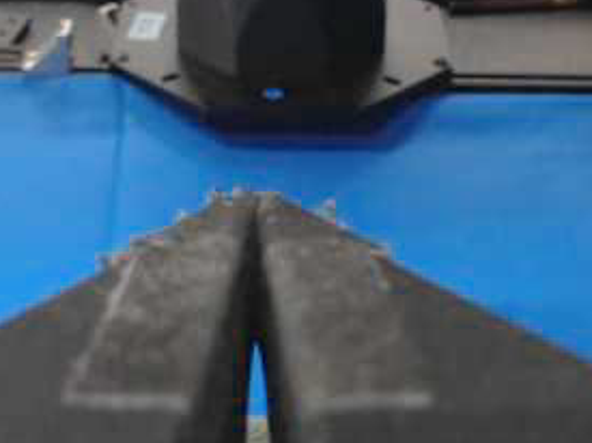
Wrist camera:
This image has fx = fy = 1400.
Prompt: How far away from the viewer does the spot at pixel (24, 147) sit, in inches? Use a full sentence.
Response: The z-distance from the camera to the spot at pixel (24, 147) is 28.9 in.

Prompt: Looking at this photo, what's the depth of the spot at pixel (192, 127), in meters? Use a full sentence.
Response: The spot at pixel (192, 127) appears at a camera distance of 0.751 m.

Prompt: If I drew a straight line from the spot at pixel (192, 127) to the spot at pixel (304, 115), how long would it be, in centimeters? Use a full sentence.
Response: The distance separating the spot at pixel (192, 127) and the spot at pixel (304, 115) is roughly 6.2 cm.

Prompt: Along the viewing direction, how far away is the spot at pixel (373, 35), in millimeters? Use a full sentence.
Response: Seen from the camera, the spot at pixel (373, 35) lies at a depth of 759 mm.

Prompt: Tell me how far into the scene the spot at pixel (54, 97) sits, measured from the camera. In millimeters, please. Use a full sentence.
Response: Along the camera's viewing axis, the spot at pixel (54, 97) is 781 mm out.

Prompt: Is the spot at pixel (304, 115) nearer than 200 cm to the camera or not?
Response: Yes.

